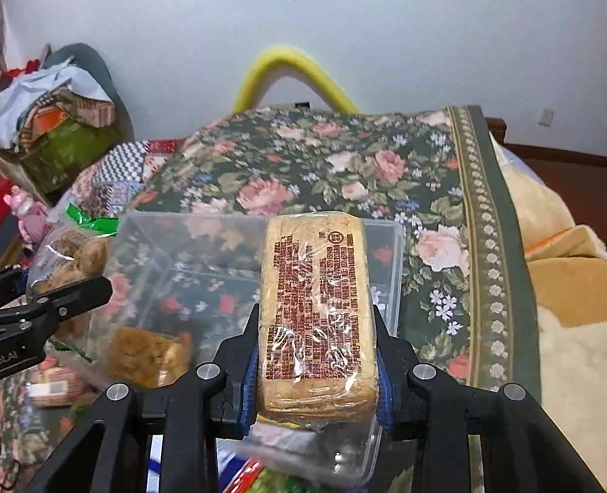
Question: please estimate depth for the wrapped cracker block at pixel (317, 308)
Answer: 8.9 cm

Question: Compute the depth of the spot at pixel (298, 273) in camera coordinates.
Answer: 9.7 cm

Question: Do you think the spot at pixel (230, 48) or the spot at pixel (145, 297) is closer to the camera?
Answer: the spot at pixel (145, 297)

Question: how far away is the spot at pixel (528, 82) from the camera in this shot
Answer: 95.0 cm

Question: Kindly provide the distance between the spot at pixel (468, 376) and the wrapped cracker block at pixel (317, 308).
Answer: 16.7 cm

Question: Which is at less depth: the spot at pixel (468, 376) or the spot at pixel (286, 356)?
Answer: the spot at pixel (286, 356)

